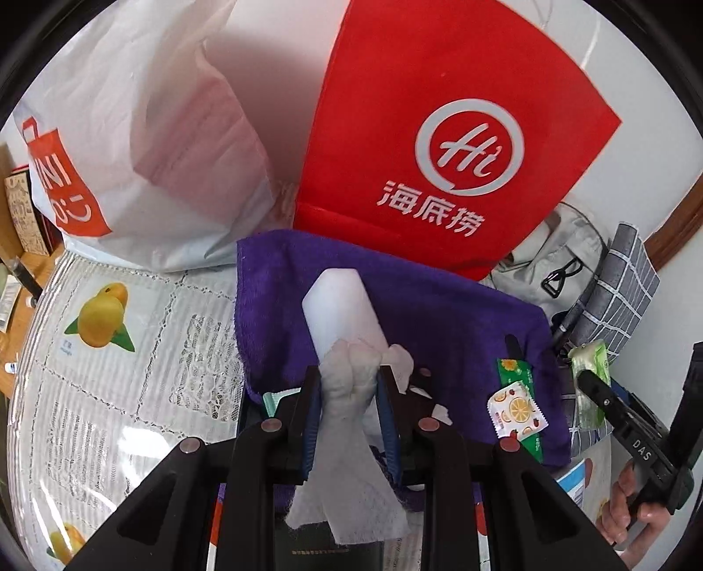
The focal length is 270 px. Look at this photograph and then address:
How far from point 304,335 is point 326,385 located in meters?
0.104

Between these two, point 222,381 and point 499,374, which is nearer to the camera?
point 222,381

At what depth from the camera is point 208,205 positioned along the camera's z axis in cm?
15.9

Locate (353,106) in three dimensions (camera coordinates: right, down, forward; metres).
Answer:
(0.004, -0.131, 0.144)

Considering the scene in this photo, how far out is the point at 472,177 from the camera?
178 millimetres

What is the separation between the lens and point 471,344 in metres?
0.268

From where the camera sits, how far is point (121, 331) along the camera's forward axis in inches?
6.66

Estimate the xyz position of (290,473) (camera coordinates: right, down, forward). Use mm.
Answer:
(-15, 45, 61)

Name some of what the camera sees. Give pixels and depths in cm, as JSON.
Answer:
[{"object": "crumpled white tissue", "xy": [347, 443], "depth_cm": 10.9}, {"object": "purple towel", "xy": [440, 316], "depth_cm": 27.0}, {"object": "orange-print sachet", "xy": [517, 408], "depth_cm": 22.6}, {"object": "white roll", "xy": [340, 308], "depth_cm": 18.3}]

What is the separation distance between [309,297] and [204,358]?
0.097m

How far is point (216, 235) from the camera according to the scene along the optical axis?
0.620ft

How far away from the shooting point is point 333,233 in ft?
0.812

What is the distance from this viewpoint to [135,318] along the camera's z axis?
0.178 metres

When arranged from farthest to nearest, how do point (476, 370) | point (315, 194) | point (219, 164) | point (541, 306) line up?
point (541, 306), point (476, 370), point (315, 194), point (219, 164)

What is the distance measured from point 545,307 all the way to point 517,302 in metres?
0.055

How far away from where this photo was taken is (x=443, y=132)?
15.1 cm

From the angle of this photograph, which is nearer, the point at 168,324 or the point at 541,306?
the point at 168,324

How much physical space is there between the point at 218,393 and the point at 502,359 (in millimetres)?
293
